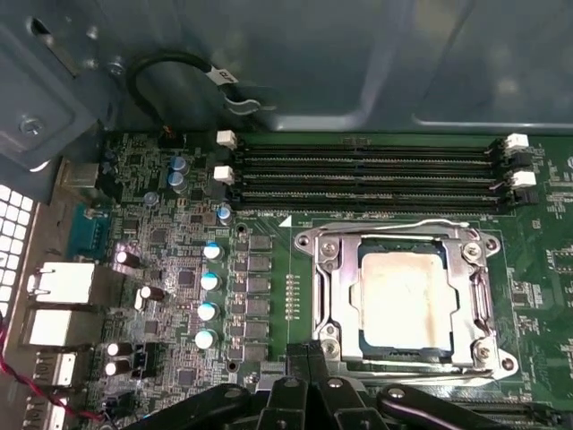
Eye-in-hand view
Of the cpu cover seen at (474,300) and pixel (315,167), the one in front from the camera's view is the cpu cover seen at (474,300).
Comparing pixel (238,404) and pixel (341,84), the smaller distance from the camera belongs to pixel (238,404).
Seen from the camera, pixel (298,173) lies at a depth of 19.0 centimeters.
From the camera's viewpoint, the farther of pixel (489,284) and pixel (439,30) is pixel (489,284).
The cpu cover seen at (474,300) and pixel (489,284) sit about 1.5 centimeters from each other.
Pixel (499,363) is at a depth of 15.8 centimeters.
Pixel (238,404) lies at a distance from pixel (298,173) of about 12.0 centimeters.
